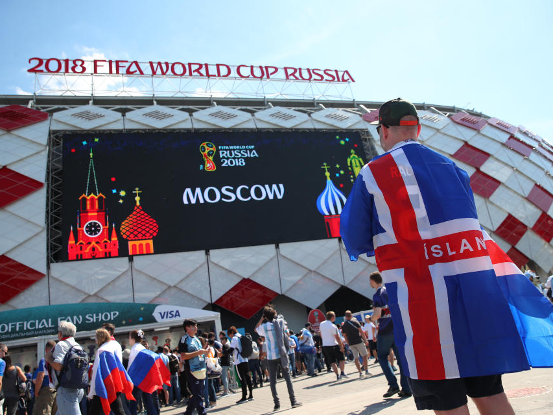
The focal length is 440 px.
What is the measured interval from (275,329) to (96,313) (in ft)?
30.4

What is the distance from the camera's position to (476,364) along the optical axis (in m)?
1.61

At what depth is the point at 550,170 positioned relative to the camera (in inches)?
1063

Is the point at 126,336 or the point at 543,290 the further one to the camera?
the point at 126,336

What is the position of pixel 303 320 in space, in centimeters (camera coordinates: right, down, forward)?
(125, 535, 2089)

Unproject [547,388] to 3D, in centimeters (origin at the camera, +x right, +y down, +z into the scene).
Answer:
(211, 140, 345)

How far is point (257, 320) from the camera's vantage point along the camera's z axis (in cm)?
1978

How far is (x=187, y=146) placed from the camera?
67.5ft

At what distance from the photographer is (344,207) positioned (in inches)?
82.2

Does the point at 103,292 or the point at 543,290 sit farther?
the point at 103,292

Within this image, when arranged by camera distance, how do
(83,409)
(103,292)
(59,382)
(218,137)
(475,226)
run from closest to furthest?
(475,226) < (59,382) < (83,409) < (103,292) < (218,137)

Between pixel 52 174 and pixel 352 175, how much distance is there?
46.4ft

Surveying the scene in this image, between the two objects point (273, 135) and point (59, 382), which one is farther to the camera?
point (273, 135)

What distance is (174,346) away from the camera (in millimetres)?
15737

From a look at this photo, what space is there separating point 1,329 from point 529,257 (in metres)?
23.5

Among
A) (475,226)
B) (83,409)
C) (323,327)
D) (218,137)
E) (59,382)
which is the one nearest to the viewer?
(475,226)

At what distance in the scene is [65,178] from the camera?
18.5m

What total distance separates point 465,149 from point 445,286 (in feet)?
86.1

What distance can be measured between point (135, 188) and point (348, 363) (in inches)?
440

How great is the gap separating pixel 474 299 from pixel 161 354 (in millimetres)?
8638

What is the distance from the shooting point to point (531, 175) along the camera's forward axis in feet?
84.7

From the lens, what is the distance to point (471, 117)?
27.9m

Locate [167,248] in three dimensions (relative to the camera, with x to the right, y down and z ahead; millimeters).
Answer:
(-4575, 1700, 18510)
